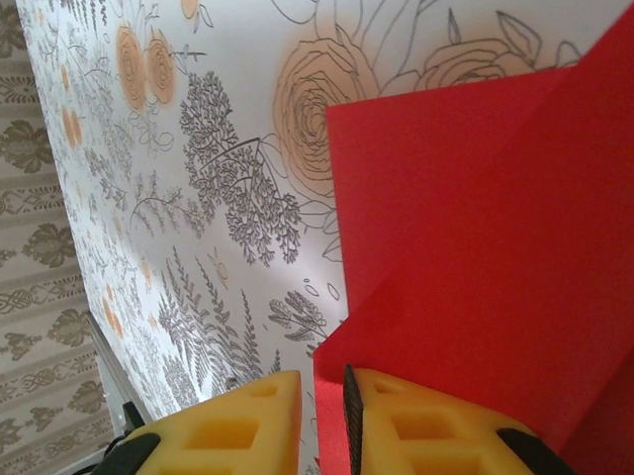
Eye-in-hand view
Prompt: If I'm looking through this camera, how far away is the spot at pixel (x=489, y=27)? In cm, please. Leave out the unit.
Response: 6.3

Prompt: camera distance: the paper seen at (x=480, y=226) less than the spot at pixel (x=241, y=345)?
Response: Yes

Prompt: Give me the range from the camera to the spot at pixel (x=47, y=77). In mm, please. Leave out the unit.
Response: 390

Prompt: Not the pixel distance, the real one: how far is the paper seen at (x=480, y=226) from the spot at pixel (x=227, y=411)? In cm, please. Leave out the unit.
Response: 5.5

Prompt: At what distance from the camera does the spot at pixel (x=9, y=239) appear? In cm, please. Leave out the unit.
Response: 53.9

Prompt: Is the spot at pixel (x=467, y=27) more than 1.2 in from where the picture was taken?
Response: Yes

